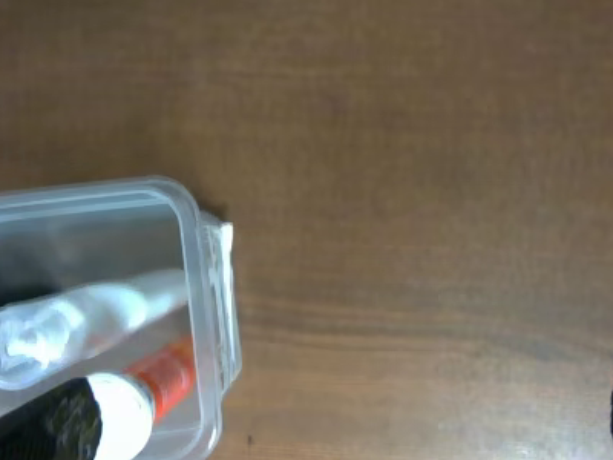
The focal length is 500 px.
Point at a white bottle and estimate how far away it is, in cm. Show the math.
Location: (52, 331)
Endpoints: (67, 292), (96, 355)
Size in pixels = sqrt((96 - 67)^2 + (355 - 292)^2) = 69 px
Actual size ≈ 3.0 cm
Depth = focal length * actual size / size in pixels = 500 * 3.0 / 69 = 21.7 cm
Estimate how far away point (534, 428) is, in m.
0.316
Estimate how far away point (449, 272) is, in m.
0.321
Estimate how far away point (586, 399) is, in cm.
31.6
